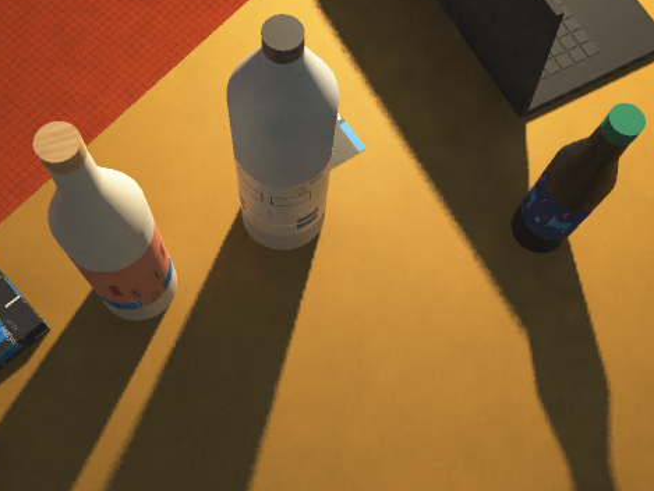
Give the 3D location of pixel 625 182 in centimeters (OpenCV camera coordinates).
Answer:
(33.4, -7.1, 85.1)

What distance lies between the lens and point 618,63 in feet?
2.926

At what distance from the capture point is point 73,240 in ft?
1.910

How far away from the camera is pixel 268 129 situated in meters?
0.576

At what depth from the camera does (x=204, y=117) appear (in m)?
0.851

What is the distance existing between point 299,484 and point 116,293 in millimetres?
245

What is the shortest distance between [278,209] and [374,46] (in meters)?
0.296

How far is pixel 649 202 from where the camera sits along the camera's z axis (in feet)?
2.766

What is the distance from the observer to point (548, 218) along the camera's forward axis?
739 millimetres

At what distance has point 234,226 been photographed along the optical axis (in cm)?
80.7

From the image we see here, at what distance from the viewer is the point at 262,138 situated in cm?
58.3

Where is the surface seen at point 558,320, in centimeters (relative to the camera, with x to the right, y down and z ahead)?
(24.0, 7.7, 78.9)

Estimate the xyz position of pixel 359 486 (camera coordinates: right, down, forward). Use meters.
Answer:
(0.030, 0.227, 0.721)

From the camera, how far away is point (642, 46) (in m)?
0.902
